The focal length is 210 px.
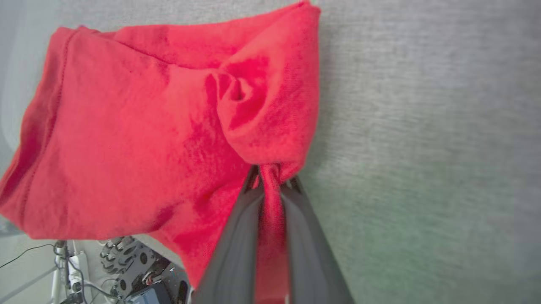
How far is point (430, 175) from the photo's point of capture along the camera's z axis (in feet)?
0.291

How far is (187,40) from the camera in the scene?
0.129 meters

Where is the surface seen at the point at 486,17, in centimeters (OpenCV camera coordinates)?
(9.1, -5.4, 8.0)

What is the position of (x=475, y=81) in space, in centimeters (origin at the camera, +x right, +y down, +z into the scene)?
(8.6, -2.8, 8.1)

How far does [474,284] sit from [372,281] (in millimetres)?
42

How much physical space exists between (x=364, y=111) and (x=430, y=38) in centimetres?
4.1

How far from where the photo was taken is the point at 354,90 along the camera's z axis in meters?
0.100

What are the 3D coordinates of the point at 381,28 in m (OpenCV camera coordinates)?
(0.053, -0.056, 0.095)

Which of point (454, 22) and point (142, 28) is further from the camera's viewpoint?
point (142, 28)

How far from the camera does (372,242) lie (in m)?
0.099

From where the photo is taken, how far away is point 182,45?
0.131m

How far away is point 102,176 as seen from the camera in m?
0.148

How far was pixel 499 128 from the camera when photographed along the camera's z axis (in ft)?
0.258

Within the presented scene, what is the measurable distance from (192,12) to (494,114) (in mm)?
178

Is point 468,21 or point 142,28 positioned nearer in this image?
point 468,21

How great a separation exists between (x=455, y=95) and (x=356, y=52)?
46 millimetres

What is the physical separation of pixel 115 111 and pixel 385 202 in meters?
0.185

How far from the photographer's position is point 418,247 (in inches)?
3.61

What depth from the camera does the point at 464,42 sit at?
0.083 m

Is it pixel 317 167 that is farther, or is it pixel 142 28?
pixel 142 28

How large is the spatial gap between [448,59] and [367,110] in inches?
1.50
